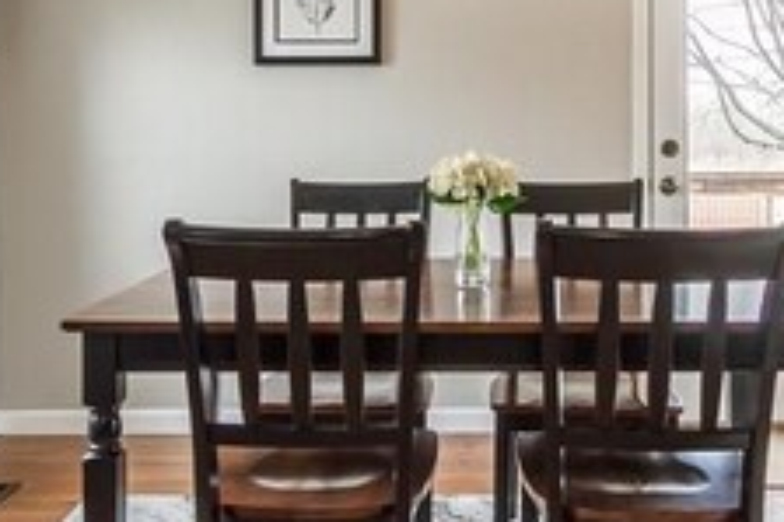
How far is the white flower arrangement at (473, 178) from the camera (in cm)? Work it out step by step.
Edge pixels: (426, 177), (520, 189)
Actual span ≈ 21.6 cm
Span in pixels = √((520 − 426)² + (189 − 177)²) = 95 px
Focal length ≈ 1120 px
Distance from the camera = focal length × actual span ÷ span in pixels = 1120 × 21.6 ÷ 95 = 254.7 cm
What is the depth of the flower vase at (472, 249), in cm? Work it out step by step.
Edge pixels: (476, 200), (471, 289)
Actual span ≈ 21.2 cm
Span in pixels = √((476 − 471)² + (289 − 200)²) = 89 px
Distance from the camera = focal length × actual span ÷ span in pixels = 1120 × 21.2 ÷ 89 = 266.8 cm
